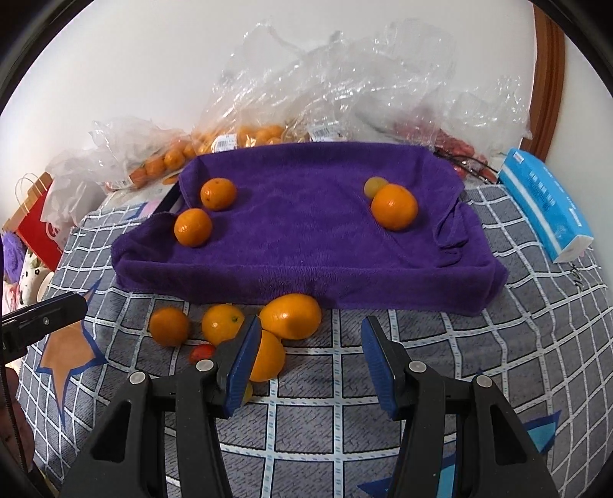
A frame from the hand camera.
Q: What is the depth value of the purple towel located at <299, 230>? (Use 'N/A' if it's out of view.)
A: 22.4 centimeters
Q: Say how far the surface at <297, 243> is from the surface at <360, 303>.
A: 8.3 centimeters
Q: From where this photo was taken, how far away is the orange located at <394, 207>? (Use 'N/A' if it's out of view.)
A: 19.1 centimeters
